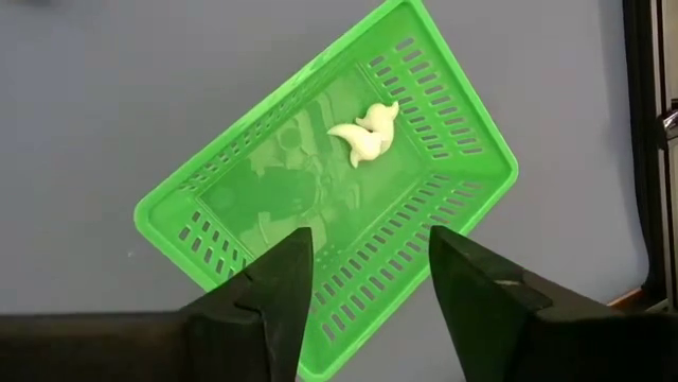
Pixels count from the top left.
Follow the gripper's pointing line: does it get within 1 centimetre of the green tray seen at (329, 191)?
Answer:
nope
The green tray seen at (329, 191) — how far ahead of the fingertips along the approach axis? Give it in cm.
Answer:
9.5 centimetres in the pointing direction.
